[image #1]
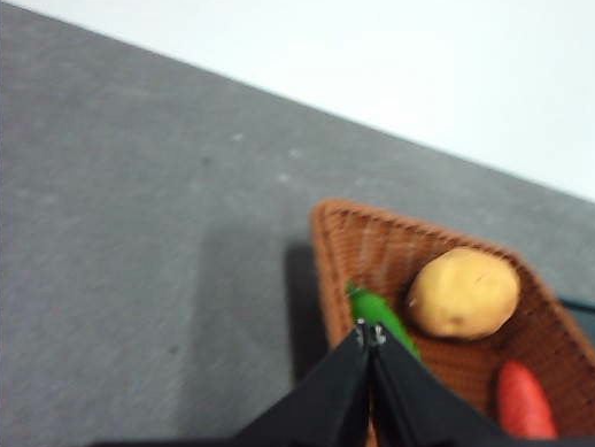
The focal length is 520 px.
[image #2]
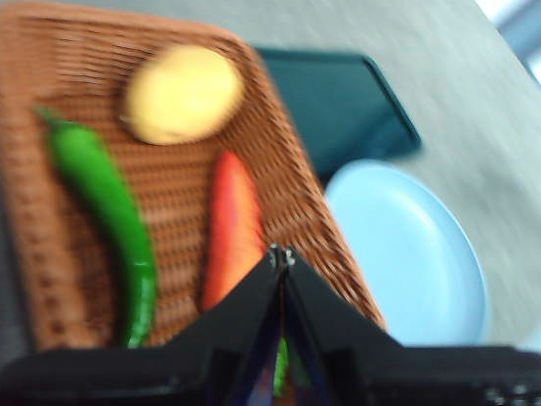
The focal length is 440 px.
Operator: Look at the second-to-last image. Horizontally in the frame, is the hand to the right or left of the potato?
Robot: left
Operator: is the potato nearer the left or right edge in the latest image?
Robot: left
